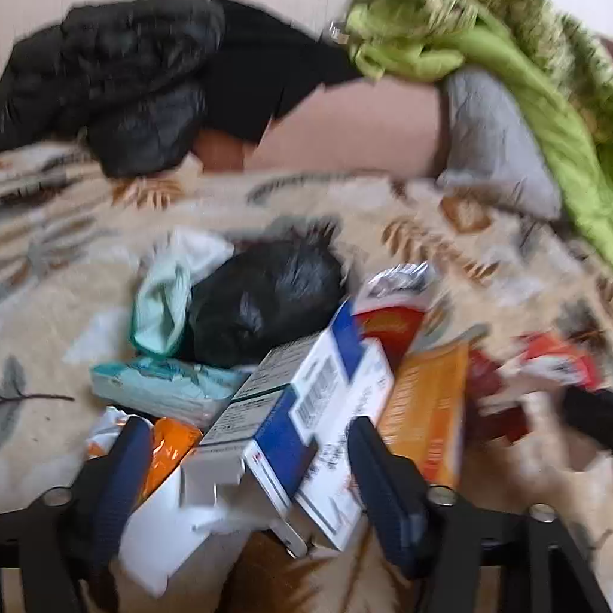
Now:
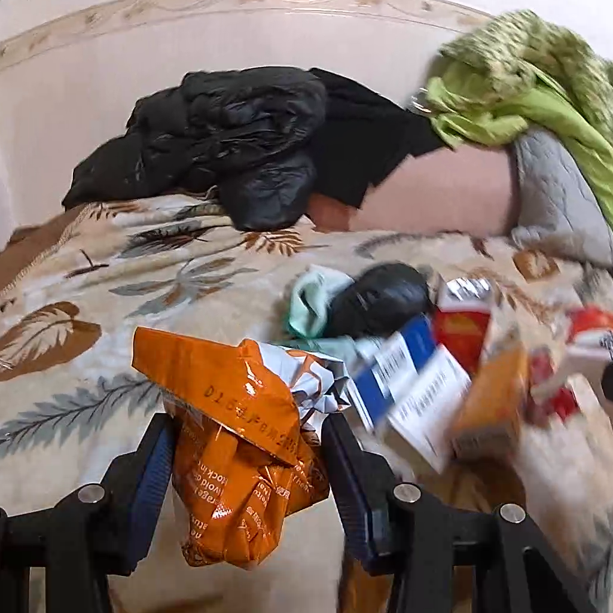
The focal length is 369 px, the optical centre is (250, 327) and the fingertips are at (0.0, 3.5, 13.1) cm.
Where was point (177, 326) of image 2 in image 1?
[8, 326]
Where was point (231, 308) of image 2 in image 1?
[67, 296]
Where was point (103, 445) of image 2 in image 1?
out of view
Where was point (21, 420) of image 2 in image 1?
out of view
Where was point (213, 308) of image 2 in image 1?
[48, 298]
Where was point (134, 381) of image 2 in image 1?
out of view
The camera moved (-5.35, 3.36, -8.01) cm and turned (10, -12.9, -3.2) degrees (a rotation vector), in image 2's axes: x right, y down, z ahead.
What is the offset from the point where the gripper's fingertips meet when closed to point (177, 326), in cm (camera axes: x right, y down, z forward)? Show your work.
Match in image 1: (8, 326)
Lens distortion: too large to triangulate
Depth by eye ≈ 33.0 cm
Right of the camera = (x - centre x) · depth / focal length = (177 - 250) · 33.0 / 369 = -6.5 cm
Down from the camera = (y - centre y) · depth / focal length = (326 - 327) · 33.0 / 369 = -0.1 cm
Offset = (right, down, depth) - fingertips = (-6.5, -0.1, 33.0) - (0.0, 3.5, 13.1) = (-6.5, -3.6, 19.9) cm
Between the fingers? no
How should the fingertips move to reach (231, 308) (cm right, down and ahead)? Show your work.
Match in image 1: (67, 296)
Lens distortion: too large to triangulate
Depth by eye ≈ 34.3 cm
Right of the camera = (x - centre x) · depth / focal length = (231 - 250) · 34.3 / 369 = -1.8 cm
Down from the camera = (y - centre y) · depth / focal length = (308 - 327) · 34.3 / 369 = -1.8 cm
Offset = (right, down, depth) - fingertips = (-1.8, -1.8, 34.3) - (0.0, 3.5, 13.1) = (-1.8, -5.3, 21.2) cm
Between the fingers? no
